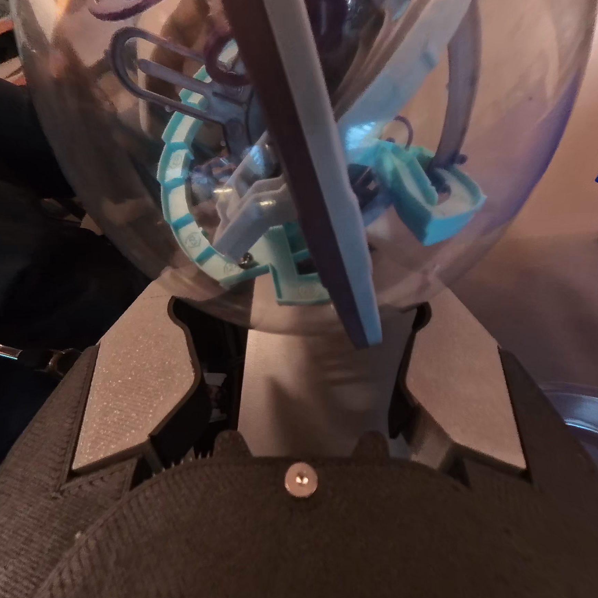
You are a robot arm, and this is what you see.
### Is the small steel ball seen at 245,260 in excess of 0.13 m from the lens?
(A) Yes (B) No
(B) No

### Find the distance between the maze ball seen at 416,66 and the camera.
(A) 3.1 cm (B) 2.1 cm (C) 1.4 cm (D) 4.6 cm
(D) 4.6 cm

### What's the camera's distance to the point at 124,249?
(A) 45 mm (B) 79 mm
(B) 79 mm

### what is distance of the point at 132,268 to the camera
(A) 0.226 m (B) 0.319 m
(B) 0.319 m

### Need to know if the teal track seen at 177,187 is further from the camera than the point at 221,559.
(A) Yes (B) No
(A) Yes

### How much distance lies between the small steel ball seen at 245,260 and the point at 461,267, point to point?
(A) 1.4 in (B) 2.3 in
(B) 2.3 in

